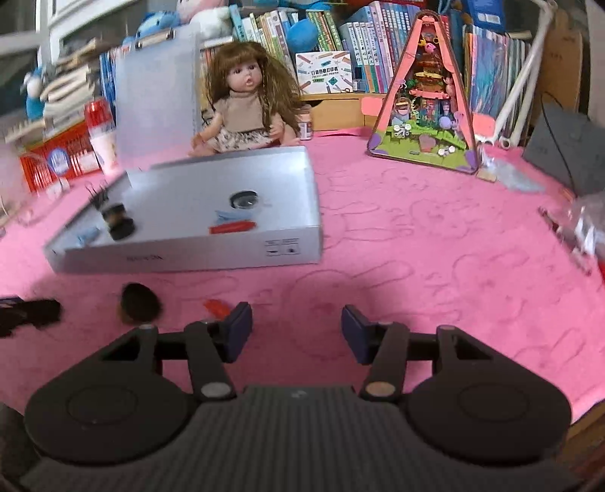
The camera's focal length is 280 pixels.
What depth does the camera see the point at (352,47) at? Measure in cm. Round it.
51 centimetres

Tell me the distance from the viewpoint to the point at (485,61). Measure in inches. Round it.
17 inches

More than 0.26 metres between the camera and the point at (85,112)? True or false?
true

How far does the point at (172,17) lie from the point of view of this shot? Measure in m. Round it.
0.47 metres

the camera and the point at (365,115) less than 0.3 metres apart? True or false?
false

